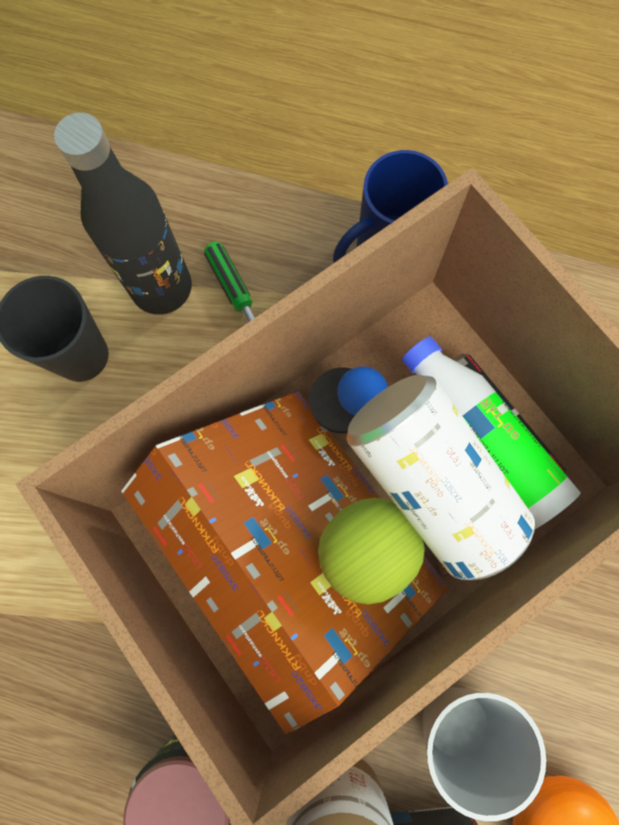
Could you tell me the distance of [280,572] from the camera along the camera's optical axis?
17.91 inches

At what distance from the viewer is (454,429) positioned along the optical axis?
1.323 feet

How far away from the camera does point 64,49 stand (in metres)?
1.832

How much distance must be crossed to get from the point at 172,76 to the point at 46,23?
387mm

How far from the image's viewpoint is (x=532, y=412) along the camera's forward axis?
2.028ft

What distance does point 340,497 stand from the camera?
53.2cm

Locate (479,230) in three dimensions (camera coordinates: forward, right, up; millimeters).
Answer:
(516, 128, 137)

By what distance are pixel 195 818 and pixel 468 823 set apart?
206 millimetres

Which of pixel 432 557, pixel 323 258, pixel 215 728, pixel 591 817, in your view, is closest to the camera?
pixel 215 728

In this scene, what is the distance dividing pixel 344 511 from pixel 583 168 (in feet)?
5.226

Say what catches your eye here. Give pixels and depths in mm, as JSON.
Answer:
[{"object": "bottle", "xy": [498, 433], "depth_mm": 512}]

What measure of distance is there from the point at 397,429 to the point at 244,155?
5.022 ft

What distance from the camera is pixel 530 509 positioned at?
50.4cm

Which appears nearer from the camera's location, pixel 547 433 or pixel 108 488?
pixel 108 488

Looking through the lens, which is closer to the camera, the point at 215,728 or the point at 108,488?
the point at 215,728

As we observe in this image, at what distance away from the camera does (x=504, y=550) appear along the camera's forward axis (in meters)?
0.416

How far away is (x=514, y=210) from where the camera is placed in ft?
5.596

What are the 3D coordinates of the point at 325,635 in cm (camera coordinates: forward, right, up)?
(44.5, 1.0, -14.5)
